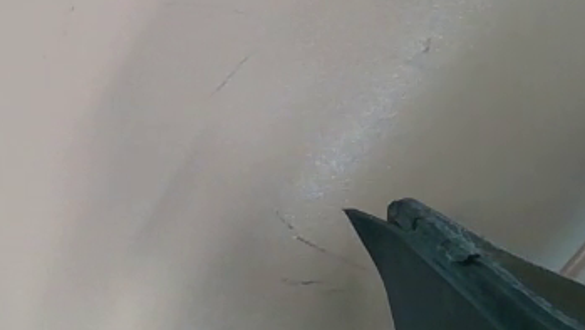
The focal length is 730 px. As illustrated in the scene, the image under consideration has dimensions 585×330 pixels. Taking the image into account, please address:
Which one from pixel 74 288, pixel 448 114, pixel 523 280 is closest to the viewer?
pixel 523 280

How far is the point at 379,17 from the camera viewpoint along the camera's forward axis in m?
0.18

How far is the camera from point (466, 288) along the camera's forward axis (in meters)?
0.11

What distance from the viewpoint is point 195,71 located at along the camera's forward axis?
0.20m

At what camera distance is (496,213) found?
0.19m

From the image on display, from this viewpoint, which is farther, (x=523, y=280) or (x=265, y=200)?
(x=265, y=200)

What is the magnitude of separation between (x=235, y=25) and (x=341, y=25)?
0.099ft

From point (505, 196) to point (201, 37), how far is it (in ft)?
0.29

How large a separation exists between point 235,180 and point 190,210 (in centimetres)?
1.6

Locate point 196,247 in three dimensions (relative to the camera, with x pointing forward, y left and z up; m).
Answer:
(0.197, 0.026, -0.022)

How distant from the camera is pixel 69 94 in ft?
0.72

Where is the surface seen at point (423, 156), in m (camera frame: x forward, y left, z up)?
(0.182, -0.031, 0.002)

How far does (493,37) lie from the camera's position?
17.6 centimetres

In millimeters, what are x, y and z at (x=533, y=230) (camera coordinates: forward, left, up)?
(192, -60, -16)

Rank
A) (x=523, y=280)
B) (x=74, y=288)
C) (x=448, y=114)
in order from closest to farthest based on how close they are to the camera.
(x=523, y=280) → (x=448, y=114) → (x=74, y=288)

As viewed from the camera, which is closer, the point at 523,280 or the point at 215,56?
the point at 523,280

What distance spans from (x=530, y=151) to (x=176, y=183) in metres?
0.09

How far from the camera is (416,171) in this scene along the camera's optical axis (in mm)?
183

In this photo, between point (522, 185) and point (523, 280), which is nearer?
point (523, 280)

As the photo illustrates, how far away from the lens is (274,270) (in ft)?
0.62

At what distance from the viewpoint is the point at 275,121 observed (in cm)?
19.0

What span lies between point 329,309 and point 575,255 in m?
0.07

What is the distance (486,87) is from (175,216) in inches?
3.45
